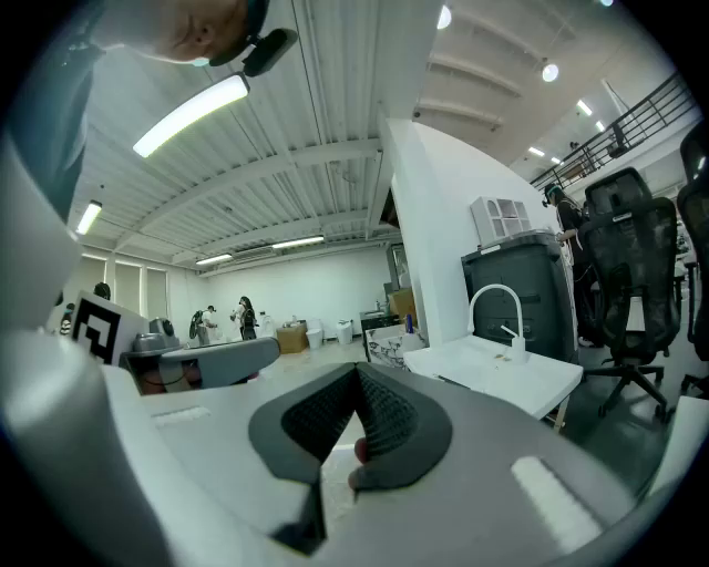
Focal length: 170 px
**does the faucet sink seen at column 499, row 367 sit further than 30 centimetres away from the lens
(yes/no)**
Yes

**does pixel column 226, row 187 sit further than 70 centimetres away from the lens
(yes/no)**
Yes

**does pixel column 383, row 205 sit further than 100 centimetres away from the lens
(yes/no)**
Yes

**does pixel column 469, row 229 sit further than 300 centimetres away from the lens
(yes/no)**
No

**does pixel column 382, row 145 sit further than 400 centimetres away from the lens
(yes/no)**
No

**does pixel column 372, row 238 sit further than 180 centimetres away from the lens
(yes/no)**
Yes

